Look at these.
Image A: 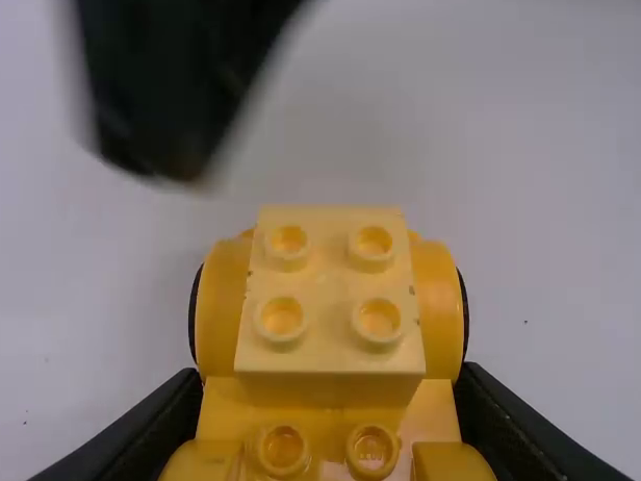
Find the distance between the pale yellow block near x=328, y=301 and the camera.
6.9 cm.
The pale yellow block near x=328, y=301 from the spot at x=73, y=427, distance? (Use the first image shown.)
7.6 cm.
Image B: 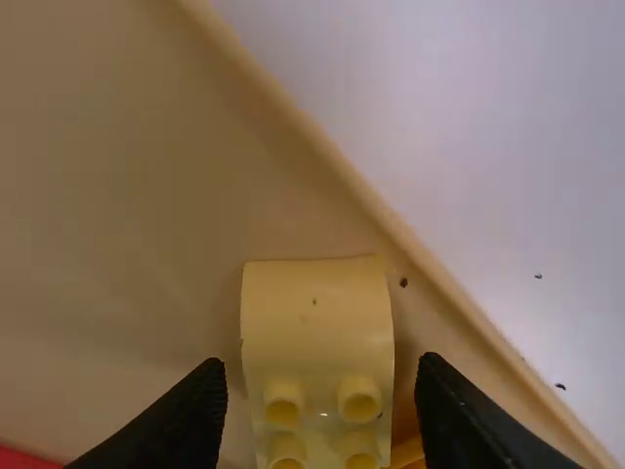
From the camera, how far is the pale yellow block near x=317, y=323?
7.9 cm.
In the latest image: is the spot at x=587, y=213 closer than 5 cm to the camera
No.
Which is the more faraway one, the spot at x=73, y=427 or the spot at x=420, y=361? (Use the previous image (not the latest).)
The spot at x=73, y=427.
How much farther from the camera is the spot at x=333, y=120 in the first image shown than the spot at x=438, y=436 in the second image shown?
8.9 cm.
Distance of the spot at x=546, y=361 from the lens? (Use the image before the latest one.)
10.8 cm.
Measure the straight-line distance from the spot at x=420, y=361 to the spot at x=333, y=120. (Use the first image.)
12.7 cm.
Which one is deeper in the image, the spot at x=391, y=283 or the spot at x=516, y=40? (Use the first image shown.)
The spot at x=516, y=40.
